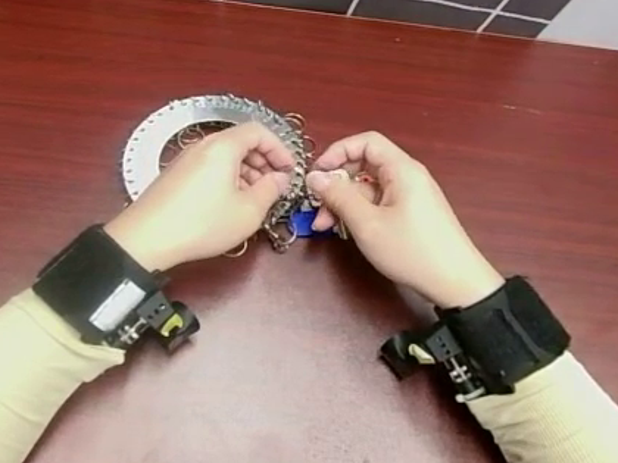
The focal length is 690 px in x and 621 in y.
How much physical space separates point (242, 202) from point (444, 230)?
0.128 metres

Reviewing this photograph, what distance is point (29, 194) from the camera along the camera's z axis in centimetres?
51.1

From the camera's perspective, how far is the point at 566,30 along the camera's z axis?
0.651 metres

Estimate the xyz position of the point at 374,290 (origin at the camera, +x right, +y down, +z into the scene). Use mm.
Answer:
(48, 47, 533)

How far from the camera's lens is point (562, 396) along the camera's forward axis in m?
0.417

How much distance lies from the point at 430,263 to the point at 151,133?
0.789ft

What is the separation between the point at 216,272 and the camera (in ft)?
1.708

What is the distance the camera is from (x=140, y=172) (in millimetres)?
515

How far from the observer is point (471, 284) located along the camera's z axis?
0.439 meters

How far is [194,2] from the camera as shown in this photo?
628mm

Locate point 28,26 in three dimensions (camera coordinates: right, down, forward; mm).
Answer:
(-253, -203, 582)

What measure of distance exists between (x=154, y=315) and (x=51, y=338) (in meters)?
0.060

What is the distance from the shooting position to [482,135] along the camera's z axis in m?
0.605

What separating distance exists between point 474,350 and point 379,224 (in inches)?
3.85

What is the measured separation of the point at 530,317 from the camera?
0.424 metres

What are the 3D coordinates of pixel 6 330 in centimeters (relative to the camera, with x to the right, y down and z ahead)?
(-16.4, 5.9, 37.4)

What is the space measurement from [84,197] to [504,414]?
32.9cm

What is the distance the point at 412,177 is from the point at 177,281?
0.192 meters
